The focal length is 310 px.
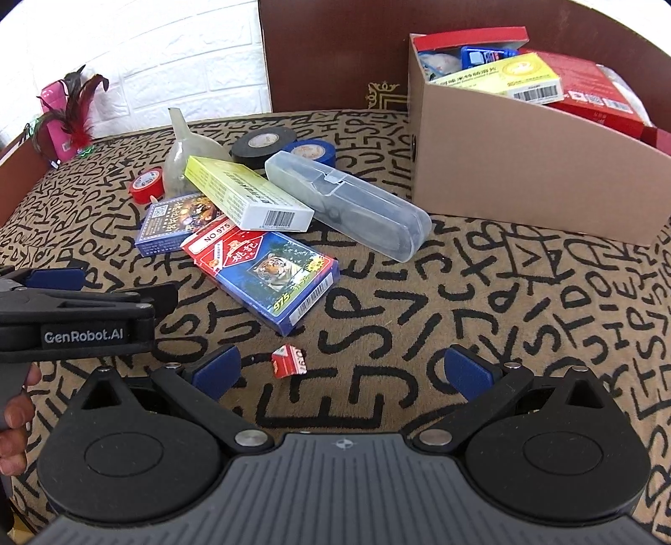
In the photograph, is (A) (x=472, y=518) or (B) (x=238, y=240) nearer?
(A) (x=472, y=518)

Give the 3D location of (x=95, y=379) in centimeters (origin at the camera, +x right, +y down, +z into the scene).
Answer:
(-7.1, 3.1, 6.4)

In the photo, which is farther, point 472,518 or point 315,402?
point 315,402

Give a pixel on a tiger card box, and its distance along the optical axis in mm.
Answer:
(269, 268), 211 mm

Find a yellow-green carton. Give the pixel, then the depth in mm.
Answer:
(248, 197), 215 mm

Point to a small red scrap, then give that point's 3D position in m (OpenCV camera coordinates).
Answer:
(288, 362), at (-0.032, 0.053, 0.176)

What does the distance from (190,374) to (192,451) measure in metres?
0.043

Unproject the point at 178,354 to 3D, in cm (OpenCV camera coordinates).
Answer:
(-10.9, 5.4, 18.1)

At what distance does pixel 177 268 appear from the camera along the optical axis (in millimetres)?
241

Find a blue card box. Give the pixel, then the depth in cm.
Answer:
(176, 222), 25.7 cm

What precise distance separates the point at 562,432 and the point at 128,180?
48.6cm

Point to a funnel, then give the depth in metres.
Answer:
(185, 143), 0.277 metres

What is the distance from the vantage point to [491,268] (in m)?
0.225

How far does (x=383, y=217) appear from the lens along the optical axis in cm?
20.9

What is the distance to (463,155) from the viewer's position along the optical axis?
0.219 meters

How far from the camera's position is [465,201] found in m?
0.253

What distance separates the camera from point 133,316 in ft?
0.340

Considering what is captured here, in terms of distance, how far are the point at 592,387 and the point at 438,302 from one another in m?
0.144

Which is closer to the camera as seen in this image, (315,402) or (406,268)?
(315,402)

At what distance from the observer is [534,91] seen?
6.99 inches

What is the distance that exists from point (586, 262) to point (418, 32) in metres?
0.375

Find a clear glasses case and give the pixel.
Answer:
(348, 210)

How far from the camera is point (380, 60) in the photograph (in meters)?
0.389
